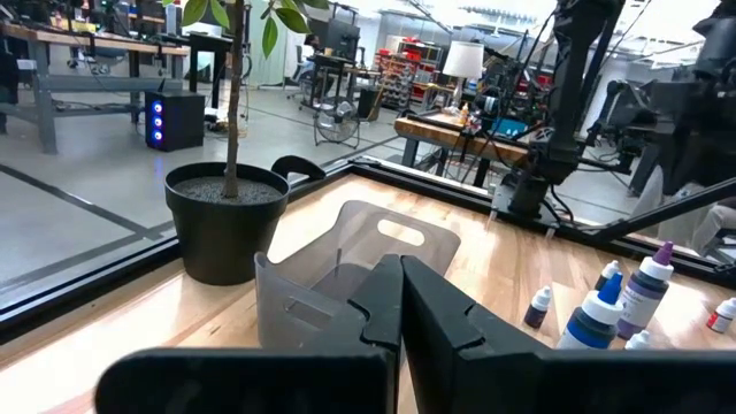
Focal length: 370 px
**Compared with the black round plastic plant pot at pixel (223,230), which side is the blue-capped bottle at pixel (589,334) on in the image, left or right?**
right

**For reaching the blue-capped bottle at pixel (589,334), does the black round plastic plant pot at pixel (223,230) go up or down in the picture?**
down

**For the purple-capped bottle at pixel (648,285), the stationary target, which direction must the black round plastic plant pot at pixel (223,230) be moved horizontally in the image?**
right

**If the gripper has to get closer to the purple-capped bottle at pixel (648,285), which way should it move vertically in the image, down or up?**
down

